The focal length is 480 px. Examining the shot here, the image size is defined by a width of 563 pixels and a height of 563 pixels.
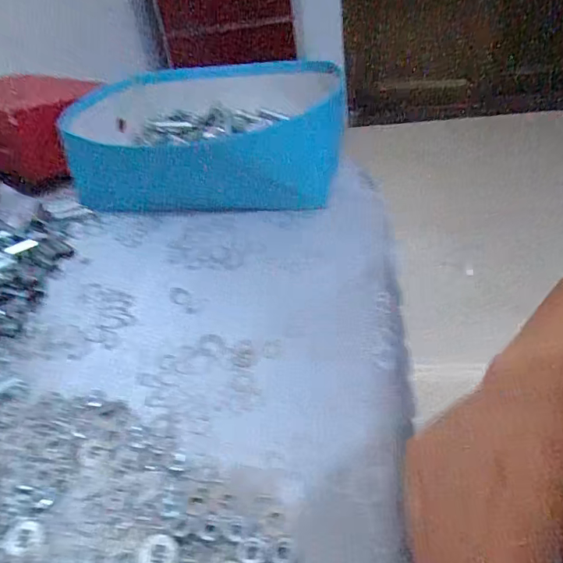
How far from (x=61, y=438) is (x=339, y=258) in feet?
0.82

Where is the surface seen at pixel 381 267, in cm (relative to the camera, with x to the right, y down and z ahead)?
(8.4, -1.2, 40.4)

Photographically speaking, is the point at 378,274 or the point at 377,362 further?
the point at 378,274

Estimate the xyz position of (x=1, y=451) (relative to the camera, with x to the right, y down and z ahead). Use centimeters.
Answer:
(-17.1, 10.4, 29.5)

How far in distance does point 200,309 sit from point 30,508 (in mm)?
171

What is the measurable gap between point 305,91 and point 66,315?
380mm

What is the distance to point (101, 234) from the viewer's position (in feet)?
1.63

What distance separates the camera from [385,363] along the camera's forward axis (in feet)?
1.06

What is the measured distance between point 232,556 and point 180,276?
242mm

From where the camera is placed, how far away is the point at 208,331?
0.36 metres

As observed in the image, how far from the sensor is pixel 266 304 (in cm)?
38.2

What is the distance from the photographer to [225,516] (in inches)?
9.75

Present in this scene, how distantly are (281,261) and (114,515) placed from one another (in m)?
0.24

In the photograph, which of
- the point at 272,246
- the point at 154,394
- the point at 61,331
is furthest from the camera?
the point at 272,246

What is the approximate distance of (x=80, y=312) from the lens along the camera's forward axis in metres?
0.40

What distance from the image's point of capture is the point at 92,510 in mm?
261

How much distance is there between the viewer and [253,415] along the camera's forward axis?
29.9 cm

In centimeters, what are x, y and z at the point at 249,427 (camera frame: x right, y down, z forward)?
(-2.0, 8.8, 29.1)

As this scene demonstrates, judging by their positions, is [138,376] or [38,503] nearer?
[38,503]

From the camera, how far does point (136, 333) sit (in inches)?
14.58

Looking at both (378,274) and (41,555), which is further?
(378,274)

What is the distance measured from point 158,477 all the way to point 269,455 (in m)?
0.06

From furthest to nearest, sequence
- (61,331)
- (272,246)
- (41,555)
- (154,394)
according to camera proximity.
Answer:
(272,246) > (61,331) > (154,394) > (41,555)
